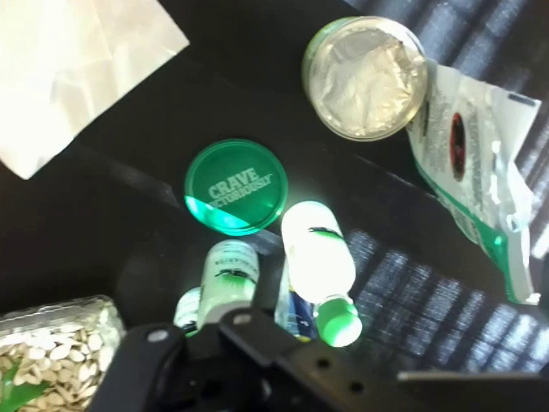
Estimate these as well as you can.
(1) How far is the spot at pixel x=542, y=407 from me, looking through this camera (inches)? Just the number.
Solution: 3.2
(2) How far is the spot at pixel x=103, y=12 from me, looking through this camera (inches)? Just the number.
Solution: 14.6
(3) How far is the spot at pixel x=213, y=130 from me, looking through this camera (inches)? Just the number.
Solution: 16.2
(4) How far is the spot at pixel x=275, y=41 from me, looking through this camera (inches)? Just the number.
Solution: 15.3
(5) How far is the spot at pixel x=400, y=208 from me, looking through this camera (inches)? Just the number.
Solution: 17.8
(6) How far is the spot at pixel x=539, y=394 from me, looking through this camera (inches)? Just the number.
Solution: 3.3
